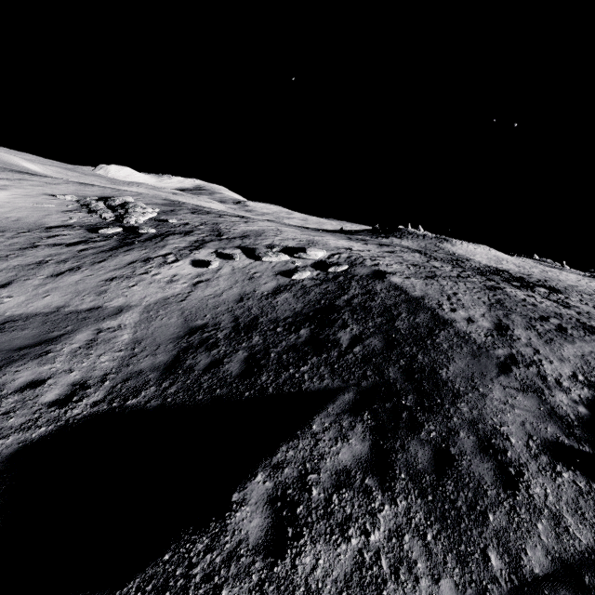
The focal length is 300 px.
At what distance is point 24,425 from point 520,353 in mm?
12432

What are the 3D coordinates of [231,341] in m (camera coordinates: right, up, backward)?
(-2.04, -1.37, -9.25)

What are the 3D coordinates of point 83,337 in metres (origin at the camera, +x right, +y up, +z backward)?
(-6.45, -1.22, -8.96)

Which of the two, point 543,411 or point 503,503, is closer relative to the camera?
point 503,503

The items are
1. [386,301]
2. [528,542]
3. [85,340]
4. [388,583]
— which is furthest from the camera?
[386,301]

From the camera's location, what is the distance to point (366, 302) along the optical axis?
11547 millimetres

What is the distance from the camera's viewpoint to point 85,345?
870cm

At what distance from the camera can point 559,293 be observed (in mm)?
18719

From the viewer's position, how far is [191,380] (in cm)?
773

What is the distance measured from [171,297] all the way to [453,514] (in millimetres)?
10682

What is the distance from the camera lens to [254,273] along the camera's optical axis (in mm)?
13656

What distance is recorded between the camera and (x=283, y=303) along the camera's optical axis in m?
11.4

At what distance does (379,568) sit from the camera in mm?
4121

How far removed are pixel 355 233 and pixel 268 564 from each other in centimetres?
7538

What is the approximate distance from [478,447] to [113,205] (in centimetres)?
2339

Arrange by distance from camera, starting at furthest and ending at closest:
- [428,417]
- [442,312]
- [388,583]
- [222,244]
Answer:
[222,244] > [442,312] > [428,417] > [388,583]

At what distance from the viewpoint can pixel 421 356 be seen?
27.8 feet

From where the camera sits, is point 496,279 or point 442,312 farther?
point 496,279

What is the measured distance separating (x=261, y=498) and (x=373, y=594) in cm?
190

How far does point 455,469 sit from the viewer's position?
554 cm

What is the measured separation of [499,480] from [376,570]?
286 centimetres

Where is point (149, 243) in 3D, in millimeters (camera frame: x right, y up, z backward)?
(-7632, 2799, -15312)

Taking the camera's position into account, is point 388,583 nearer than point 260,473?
Yes
